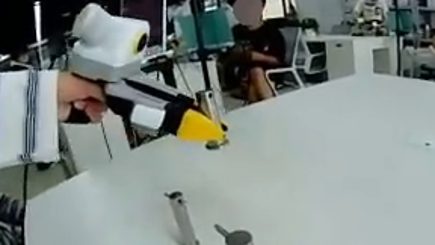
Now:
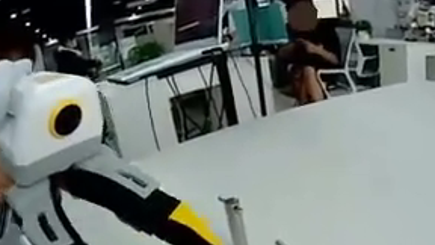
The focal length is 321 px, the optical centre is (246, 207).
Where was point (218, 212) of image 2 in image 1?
[165, 207]
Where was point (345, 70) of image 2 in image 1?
[292, 68]
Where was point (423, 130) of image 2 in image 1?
[362, 119]
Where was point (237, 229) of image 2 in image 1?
[183, 220]
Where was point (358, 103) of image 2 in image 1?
[303, 98]
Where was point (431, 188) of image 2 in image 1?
[367, 171]
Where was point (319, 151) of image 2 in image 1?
[260, 147]
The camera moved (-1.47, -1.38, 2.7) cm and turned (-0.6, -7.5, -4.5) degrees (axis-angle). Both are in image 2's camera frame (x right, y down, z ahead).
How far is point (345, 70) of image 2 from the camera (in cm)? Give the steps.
Match in image 1: (292, 68)
Lens distortion: too large to triangulate
Depth by eye ≈ 222.6 cm
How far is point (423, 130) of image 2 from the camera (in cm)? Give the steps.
Match in image 1: (362, 119)
Lens distortion: too large to triangulate
Depth by eye ≈ 53.8 cm
